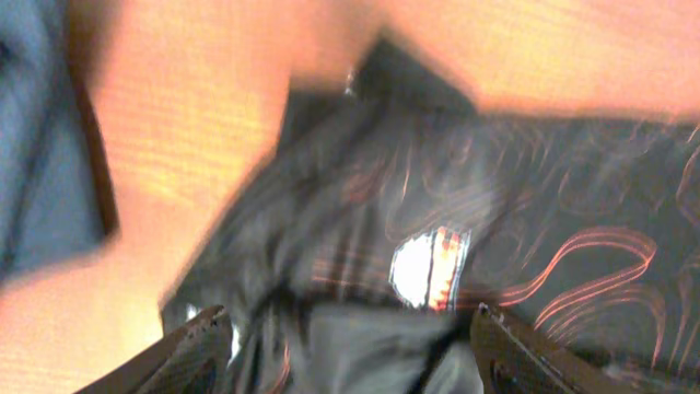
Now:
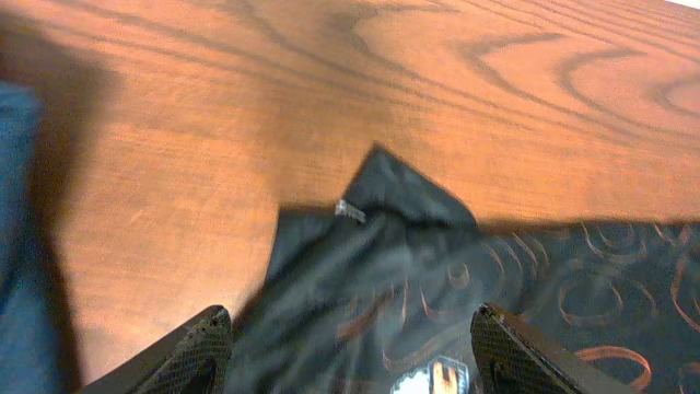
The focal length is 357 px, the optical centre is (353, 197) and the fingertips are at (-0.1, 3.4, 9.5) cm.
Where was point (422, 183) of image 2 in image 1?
[423, 70]
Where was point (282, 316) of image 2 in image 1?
[292, 179]
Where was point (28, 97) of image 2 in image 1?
out of view
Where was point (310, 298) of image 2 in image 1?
[316, 164]
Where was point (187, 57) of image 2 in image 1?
out of view
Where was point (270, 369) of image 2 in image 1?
[281, 225]
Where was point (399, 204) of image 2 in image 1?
[401, 86]
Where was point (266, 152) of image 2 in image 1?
[279, 25]
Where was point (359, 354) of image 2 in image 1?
[363, 218]
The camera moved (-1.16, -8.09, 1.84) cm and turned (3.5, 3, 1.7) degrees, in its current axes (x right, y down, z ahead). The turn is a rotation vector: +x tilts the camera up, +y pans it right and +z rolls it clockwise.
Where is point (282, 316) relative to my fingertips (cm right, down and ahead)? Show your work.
Match in image 1: (292, 179)
Lens distortion: small
With the camera's turn undone = (292, 179) rotated by (-3.5, -3, -1.7) degrees = (272, 203)
Shift in y = 203 - 316 = -113 px
Pixels from centre = 203 - 197 = 6 px
Depth = (focal length · move down - pixels from centre · move ahead) / shift = (357 · (-8.09) - 6 · 1.84) / (-113) = (-2888.13 - 11.04) / (-113) = -2899.17 / (-113) = 25.7 cm
Right of the camera = (x - centre x) · depth / focal length = (282 - 353) · 25.7 / 357 = -5.1 cm
Down from the camera = (y - centre y) · depth / focal length = (316 - 197) · 25.7 / 357 = 8.6 cm
Offset = (right, down, depth) - fingertips = (-5.1, 8.6, 25.7) - (-0.1, 3.4, 9.5) = (-5.0, 5.2, 16.2) cm
Between the fingers? no
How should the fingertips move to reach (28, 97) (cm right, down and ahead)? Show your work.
Match in image 1: out of view, so can't triangulate
Estimated depth ≈ 17.1 cm
Right of the camera ≈ -15.8 cm
Down from the camera ≈ -4.8 cm
Offset = (right, down, depth) - fingertips = (-15.8, -4.8, 17.1) - (-0.1, 3.4, 9.5) = (-15.7, -8.2, 7.6) cm
Between the fingers? no
